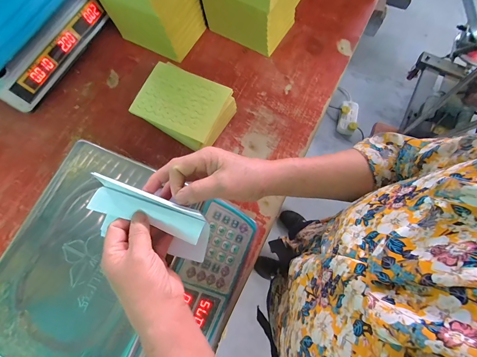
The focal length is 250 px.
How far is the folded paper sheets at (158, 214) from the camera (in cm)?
31.4
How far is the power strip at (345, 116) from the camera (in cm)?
144.8
